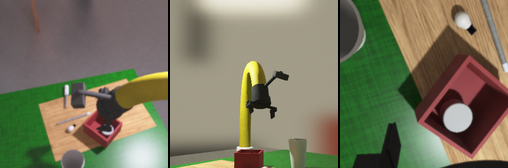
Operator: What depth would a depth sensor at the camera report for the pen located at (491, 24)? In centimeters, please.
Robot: 33.5
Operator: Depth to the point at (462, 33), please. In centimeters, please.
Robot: 34.1
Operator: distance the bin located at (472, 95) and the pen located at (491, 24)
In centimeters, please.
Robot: 11.0
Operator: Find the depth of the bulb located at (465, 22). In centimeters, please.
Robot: 31.9
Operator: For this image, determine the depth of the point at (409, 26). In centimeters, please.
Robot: 33.1
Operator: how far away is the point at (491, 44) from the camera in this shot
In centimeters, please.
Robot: 34.8
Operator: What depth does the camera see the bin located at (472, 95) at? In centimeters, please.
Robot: 35.3
